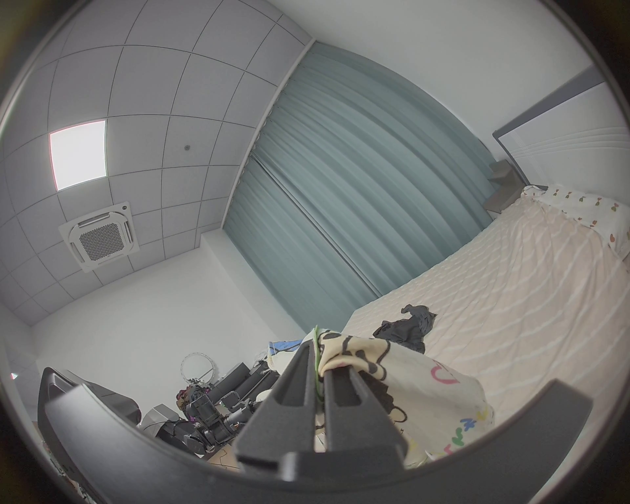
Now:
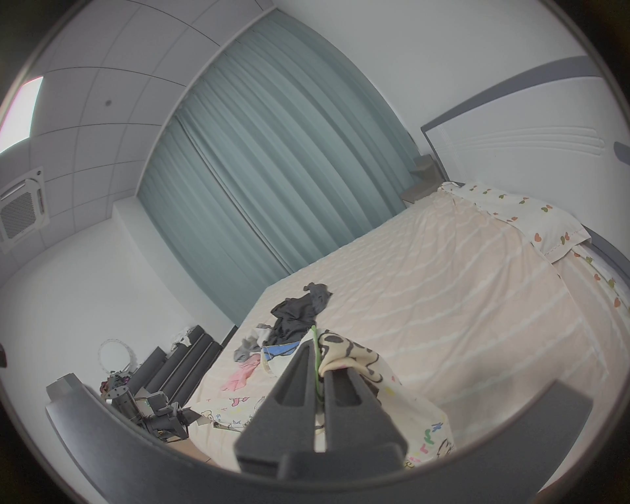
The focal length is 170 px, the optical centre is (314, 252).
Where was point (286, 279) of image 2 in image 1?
[377, 301]
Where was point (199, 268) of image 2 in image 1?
[284, 291]
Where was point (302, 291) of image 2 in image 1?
[400, 314]
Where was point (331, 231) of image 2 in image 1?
[418, 250]
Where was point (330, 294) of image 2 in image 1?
[434, 315]
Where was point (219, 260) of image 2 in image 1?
[305, 284]
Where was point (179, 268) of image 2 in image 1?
[265, 291]
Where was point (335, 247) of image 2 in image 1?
[424, 266]
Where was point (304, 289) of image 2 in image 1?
[402, 312]
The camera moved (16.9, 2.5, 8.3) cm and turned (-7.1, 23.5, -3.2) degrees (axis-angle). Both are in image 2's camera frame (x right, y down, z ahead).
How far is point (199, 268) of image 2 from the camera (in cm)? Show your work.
Match in image 1: (284, 291)
Lens distortion: too large to triangulate
Depth ≈ 221.1 cm
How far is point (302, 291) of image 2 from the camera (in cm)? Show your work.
Match in image 1: (400, 314)
Lens distortion: too large to triangulate
Depth ≈ 114.7 cm
